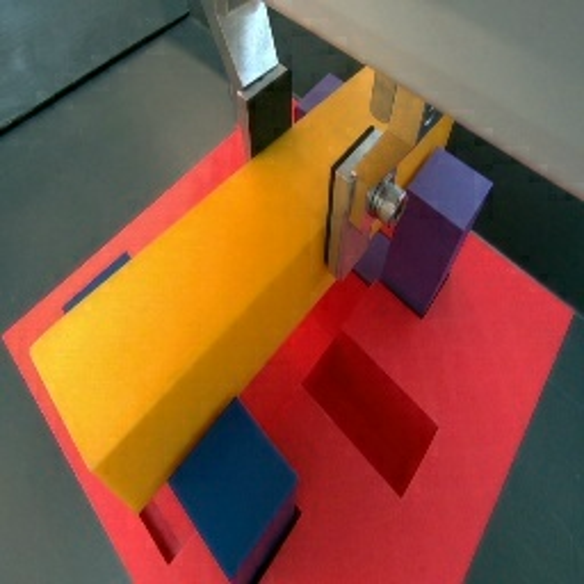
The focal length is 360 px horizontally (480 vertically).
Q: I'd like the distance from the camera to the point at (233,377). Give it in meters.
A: 0.118 m
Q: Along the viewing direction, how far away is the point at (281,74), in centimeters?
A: 12.9 cm
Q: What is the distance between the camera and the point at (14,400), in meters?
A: 0.235 m
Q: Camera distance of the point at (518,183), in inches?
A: 10.1 in
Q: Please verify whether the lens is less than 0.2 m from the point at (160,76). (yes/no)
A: no
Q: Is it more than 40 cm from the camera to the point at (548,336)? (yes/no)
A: no
